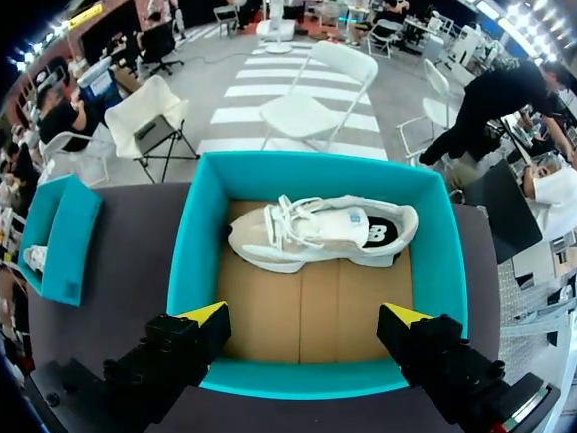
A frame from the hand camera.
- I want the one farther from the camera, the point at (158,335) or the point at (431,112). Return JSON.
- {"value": "point at (431,112)"}
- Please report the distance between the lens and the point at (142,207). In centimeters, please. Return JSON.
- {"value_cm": 40.5}
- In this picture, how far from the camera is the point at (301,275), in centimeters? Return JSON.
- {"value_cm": 34.1}
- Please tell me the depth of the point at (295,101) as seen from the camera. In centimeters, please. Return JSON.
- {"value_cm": 107.4}
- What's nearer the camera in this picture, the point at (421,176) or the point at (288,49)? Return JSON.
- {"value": "point at (421,176)"}
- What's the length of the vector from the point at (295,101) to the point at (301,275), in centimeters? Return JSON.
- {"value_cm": 105.5}
